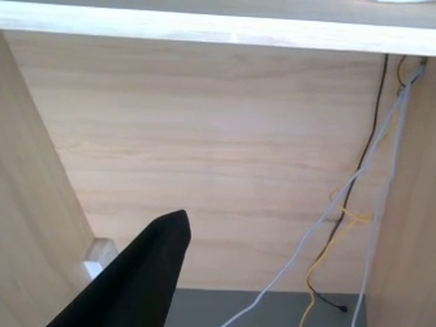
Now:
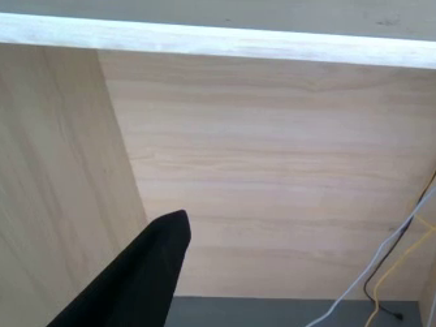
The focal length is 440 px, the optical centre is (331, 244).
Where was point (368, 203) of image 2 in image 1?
[299, 194]
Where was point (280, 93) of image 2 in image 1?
[193, 81]
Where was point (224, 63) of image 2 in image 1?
[133, 50]
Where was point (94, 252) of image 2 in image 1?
[4, 236]
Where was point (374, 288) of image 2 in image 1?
[314, 280]
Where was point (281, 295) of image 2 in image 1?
[227, 286]
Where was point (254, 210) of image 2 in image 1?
[186, 199]
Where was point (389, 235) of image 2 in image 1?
[325, 226]
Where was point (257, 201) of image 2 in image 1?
[187, 190]
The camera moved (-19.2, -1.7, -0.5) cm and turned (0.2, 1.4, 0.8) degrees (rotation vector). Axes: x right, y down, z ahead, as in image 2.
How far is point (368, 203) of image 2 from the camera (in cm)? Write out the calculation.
In image 1: (299, 194)
Lens distortion: small
With the camera's turn undone = (299, 194) rotated by (-0.2, -1.4, -0.8) degrees = (287, 196)
Shift in x = 287 - 368 = -81 px
Pixels from centre = 287 - 331 = -44 px
Depth = (focal length × move right - pixels from centre × move ahead) / shift = (440 × (-19.2) - (-44) × (-0.5)) / (-81) = (-8448 - 22) / (-81) = -8470 / (-81) = 104.6 cm
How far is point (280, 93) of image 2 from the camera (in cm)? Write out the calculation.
In image 1: (193, 81)
Lens distortion: small
With the camera's turn undone = (193, 81) rotated by (-0.2, -1.4, -0.8) degrees = (179, 83)
Shift in x = 179 - 280 = -101 px
Pixels from centre = 179 - 331 = -152 px
Depth = (focal length × move right - pixels from centre × move ahead) / shift = (440 × (-19.2) - (-152) × (-0.5)) / (-101) = (-8448 - 76) / (-101) = -8524 / (-101) = 84.4 cm
